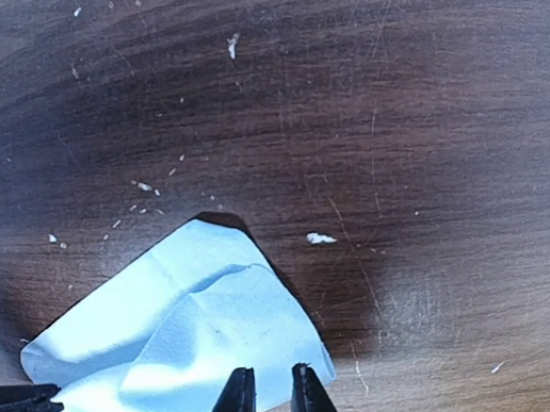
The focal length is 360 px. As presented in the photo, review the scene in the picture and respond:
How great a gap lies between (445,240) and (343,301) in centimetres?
4.0

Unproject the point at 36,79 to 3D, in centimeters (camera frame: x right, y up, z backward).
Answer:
(-9.5, 5.0, -11.7)

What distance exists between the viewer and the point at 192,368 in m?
0.125

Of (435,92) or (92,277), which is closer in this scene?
(435,92)

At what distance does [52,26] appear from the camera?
11.3 centimetres

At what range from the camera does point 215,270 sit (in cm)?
12.1

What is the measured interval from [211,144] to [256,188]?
0.021 meters

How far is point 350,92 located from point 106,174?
89mm

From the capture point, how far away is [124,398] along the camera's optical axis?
0.132m

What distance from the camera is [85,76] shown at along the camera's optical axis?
115 millimetres

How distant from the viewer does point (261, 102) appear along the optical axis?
112mm

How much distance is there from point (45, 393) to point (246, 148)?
0.137m

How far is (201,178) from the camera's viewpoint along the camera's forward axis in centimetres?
11.7

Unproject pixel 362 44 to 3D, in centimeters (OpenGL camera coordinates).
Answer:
(2.9, 5.2, -10.6)

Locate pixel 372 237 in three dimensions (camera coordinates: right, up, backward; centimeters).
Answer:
(3.2, -1.1, -11.5)

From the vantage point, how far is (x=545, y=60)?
10.0 cm

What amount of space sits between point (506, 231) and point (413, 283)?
0.130 ft

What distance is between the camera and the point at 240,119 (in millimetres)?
113

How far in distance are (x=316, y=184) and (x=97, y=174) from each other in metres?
0.078
